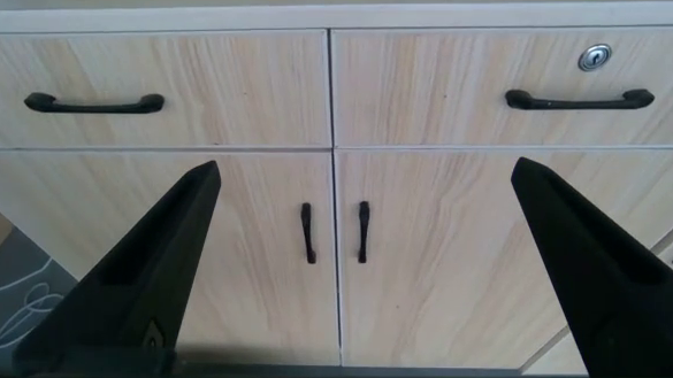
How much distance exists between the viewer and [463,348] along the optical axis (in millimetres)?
1011

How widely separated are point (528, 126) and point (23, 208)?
64.3 centimetres

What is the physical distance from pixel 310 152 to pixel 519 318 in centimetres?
69.6

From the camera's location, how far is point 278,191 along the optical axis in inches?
18.37

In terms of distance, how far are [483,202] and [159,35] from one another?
413 mm

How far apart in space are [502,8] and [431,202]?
256 mm

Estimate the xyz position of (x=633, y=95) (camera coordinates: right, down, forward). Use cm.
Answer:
(28.9, -9.1, 36.1)

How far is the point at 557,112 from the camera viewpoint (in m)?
0.37

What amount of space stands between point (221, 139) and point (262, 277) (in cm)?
34.3

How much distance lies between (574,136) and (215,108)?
1.244 feet

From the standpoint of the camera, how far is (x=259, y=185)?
0.46 m

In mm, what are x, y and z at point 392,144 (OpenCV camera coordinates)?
(60, -48, 402)

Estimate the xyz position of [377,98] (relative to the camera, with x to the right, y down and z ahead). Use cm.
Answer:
(3.9, -8.5, 35.3)

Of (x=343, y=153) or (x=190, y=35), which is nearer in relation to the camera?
(x=190, y=35)

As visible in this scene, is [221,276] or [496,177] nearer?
[496,177]

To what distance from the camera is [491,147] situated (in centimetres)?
41.2

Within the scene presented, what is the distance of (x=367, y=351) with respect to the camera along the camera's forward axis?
103.4 centimetres

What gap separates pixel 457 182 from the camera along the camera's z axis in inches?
18.02

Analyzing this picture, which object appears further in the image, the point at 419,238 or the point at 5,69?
the point at 419,238

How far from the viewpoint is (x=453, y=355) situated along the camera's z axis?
106.6 cm

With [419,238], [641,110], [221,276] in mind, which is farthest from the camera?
[221,276]

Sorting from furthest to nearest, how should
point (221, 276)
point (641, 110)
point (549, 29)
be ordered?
point (221, 276), point (641, 110), point (549, 29)

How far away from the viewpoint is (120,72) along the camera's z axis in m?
0.33
